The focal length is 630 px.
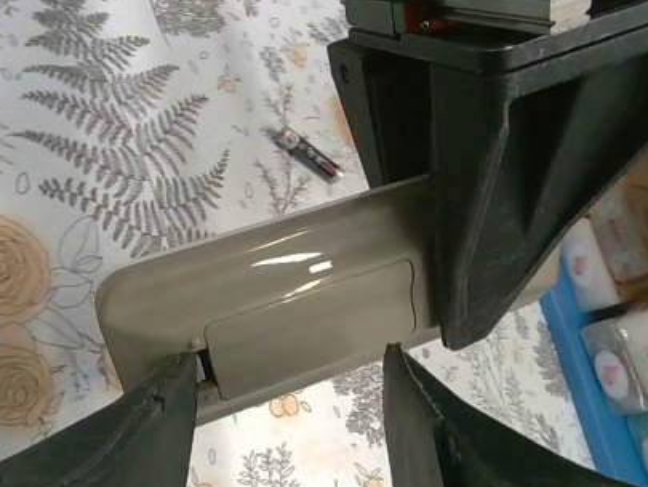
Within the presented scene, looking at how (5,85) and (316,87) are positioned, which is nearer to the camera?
(5,85)

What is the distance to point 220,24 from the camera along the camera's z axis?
1.107 ft

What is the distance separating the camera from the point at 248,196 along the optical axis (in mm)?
306

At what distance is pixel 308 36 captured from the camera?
0.391 meters

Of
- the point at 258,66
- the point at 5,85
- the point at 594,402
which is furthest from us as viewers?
the point at 594,402

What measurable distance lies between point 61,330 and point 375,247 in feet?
0.410

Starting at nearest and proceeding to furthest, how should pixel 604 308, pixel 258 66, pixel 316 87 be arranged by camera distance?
pixel 258 66 → pixel 316 87 → pixel 604 308

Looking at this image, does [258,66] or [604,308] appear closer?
[258,66]

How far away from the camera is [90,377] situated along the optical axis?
8.57 inches

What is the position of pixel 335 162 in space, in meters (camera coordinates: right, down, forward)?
(0.006, -0.045, 0.362)

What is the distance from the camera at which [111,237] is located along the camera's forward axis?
0.245m

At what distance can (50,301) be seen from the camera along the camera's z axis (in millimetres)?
218

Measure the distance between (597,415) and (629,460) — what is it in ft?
0.149

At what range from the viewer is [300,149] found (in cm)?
33.7

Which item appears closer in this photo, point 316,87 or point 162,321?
point 162,321

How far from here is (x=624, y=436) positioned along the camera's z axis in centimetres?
46.2

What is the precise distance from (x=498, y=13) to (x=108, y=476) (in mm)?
103

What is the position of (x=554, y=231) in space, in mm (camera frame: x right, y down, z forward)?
(59, -3, 165)

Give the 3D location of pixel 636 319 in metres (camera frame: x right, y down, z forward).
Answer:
(0.217, 0.053, 0.444)

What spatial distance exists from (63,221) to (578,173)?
0.582 feet

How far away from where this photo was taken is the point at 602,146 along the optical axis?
0.518 feet

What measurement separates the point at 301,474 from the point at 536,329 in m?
0.254

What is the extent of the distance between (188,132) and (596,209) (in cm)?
32.9
